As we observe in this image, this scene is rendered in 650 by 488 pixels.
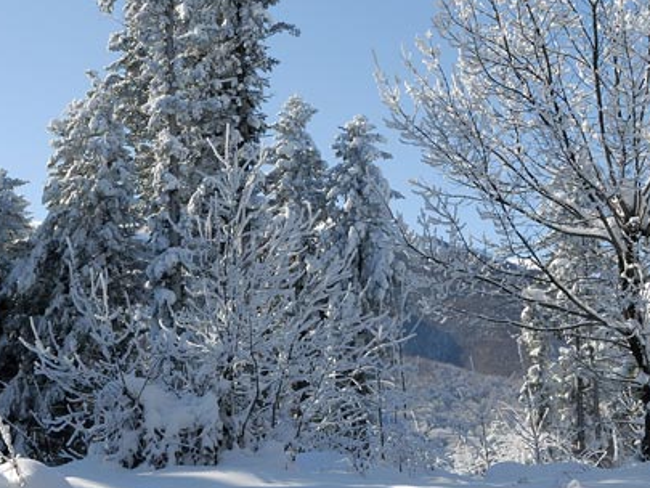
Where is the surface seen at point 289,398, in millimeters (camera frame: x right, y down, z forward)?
(-372, 1579, 8778)

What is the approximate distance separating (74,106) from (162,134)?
17.2ft

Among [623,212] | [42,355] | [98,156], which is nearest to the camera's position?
[42,355]

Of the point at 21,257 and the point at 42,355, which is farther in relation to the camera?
the point at 21,257

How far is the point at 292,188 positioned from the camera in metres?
24.6

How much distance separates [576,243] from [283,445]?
17.6 ft

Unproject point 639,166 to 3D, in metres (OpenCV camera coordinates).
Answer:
(3.50, -0.88, 9.68)

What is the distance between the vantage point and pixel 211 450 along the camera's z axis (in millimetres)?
7890

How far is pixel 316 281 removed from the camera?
9163 millimetres

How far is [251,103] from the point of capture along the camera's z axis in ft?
68.2

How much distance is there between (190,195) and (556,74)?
1144 cm

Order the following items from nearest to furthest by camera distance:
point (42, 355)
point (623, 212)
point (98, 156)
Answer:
1. point (42, 355)
2. point (623, 212)
3. point (98, 156)

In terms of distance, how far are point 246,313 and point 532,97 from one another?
4.11 metres

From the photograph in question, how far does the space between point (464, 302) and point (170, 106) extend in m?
10.4

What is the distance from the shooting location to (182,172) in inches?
762

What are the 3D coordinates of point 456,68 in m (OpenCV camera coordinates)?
(1.56, -2.09, 10.05)

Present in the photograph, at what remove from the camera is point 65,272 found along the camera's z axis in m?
21.7

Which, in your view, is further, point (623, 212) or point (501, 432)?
point (501, 432)

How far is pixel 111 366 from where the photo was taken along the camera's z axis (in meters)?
8.10

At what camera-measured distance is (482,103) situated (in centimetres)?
977

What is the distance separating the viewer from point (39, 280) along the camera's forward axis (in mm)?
21585

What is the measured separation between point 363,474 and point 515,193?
414cm
